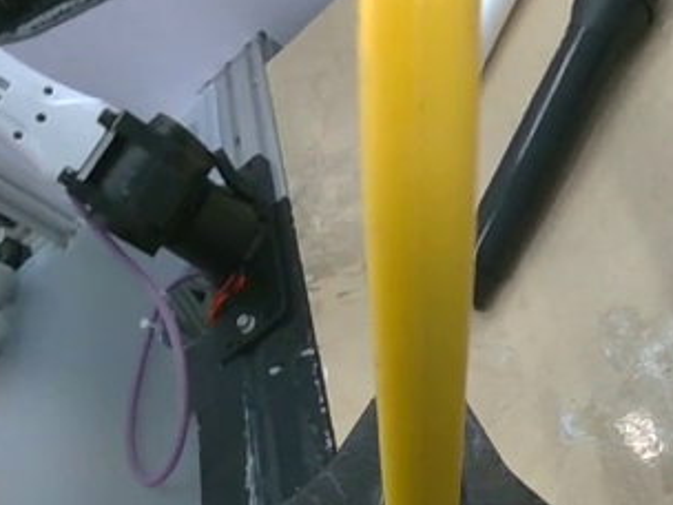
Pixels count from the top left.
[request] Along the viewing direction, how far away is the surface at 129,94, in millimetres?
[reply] 929
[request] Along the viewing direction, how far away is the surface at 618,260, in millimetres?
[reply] 438
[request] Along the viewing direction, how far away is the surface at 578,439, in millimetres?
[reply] 401
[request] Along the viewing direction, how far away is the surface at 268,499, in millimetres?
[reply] 528
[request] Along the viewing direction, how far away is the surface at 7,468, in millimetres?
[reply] 801
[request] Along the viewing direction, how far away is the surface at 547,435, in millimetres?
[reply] 413
